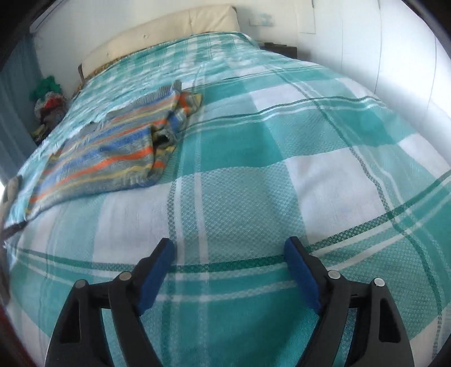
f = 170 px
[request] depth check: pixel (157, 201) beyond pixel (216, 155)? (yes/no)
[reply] no
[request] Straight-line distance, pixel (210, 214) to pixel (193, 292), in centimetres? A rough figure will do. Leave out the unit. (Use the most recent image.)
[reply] 5
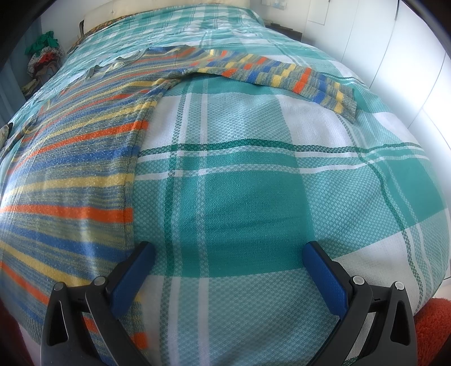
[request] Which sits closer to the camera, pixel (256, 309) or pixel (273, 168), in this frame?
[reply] pixel (256, 309)
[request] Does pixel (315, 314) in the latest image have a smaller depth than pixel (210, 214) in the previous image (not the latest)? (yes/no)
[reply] yes
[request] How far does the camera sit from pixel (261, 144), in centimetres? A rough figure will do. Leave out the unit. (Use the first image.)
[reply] 15
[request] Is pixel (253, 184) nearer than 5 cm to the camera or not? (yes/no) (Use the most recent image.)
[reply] no
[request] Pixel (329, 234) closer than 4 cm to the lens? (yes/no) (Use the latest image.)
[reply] no
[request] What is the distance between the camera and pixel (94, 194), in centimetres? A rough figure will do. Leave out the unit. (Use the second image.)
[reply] 9
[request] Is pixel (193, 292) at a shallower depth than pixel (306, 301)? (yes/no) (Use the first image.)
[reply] no
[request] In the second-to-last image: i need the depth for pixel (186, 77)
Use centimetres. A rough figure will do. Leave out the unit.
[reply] 38
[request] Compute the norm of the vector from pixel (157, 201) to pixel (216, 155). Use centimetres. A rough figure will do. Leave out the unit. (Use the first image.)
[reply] 6
